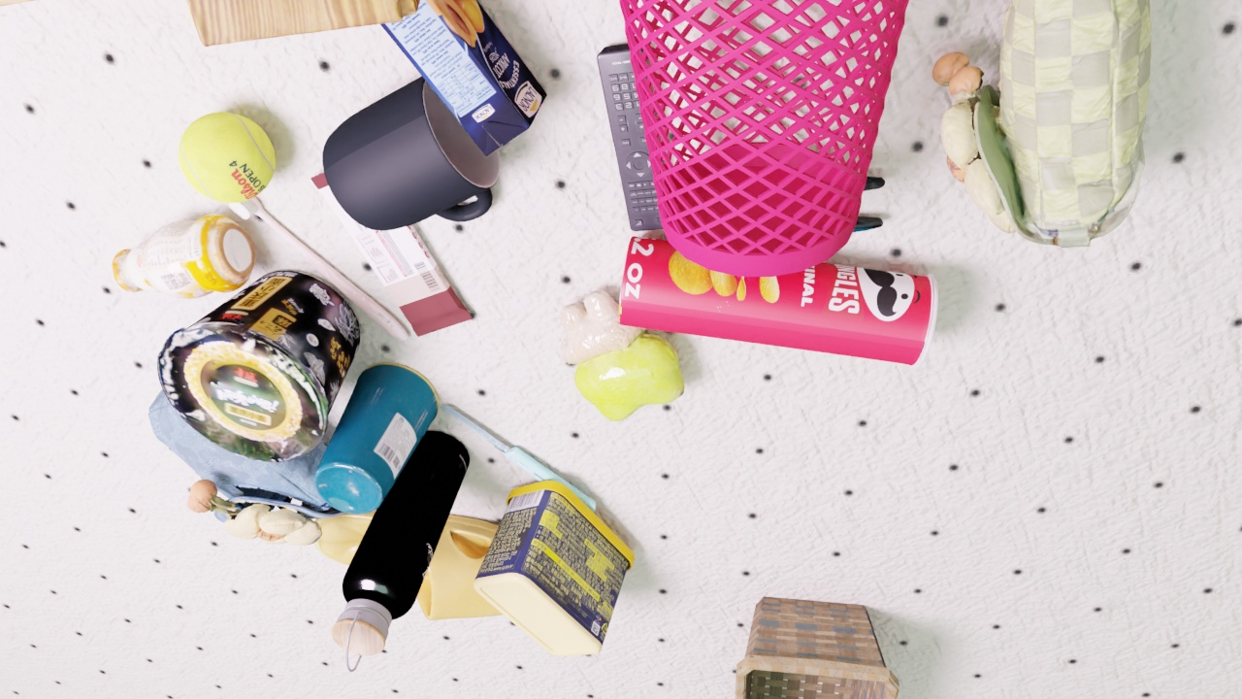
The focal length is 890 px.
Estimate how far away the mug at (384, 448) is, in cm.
76.7
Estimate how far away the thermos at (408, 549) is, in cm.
76.0
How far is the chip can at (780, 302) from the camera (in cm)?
65.6
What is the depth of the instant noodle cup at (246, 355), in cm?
73.1
